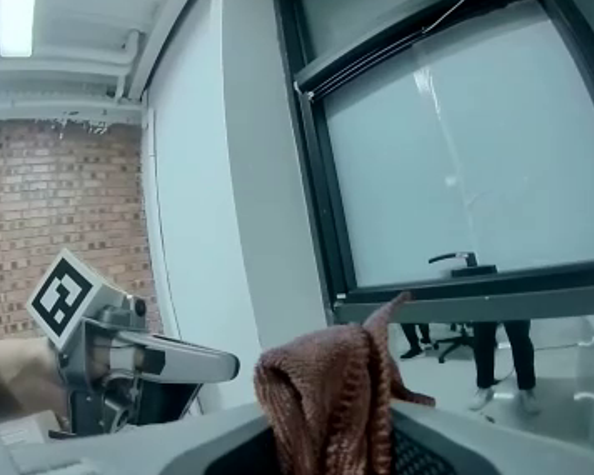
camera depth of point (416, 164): 69.2 cm
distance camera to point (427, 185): 66.7 cm
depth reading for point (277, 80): 93.9 cm
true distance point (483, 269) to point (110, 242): 213.3 cm
